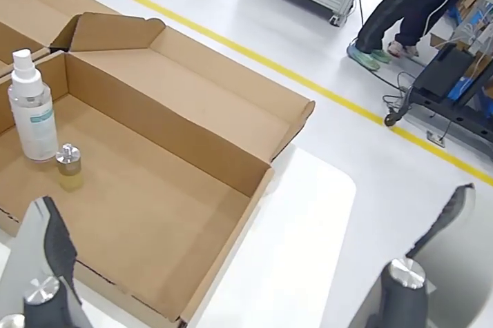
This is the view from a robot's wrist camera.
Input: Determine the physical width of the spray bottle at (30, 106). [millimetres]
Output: 41 millimetres
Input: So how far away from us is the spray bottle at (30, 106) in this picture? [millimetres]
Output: 338 millimetres
